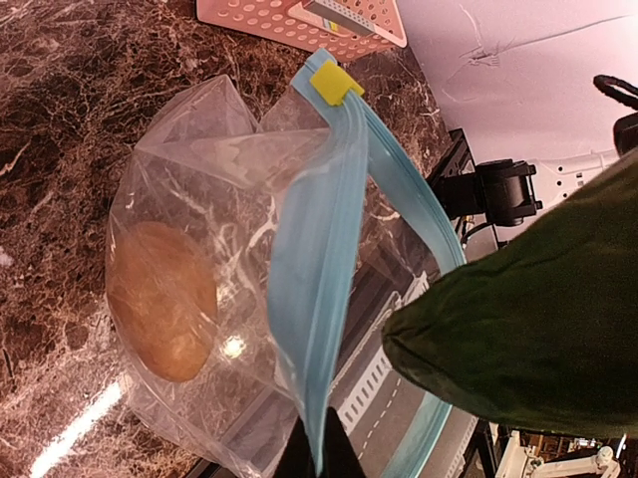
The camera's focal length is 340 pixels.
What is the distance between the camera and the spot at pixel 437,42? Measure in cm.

About 53.6 cm.

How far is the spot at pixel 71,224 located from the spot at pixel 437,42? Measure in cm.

Around 63.8 cm, point to point.

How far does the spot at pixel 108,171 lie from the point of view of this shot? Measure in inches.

7.4 in.

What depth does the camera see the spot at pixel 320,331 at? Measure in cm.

Approximately 7.8 cm.

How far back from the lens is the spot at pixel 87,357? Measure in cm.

Depth: 16.9 cm.

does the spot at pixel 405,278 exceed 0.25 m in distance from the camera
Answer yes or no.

yes

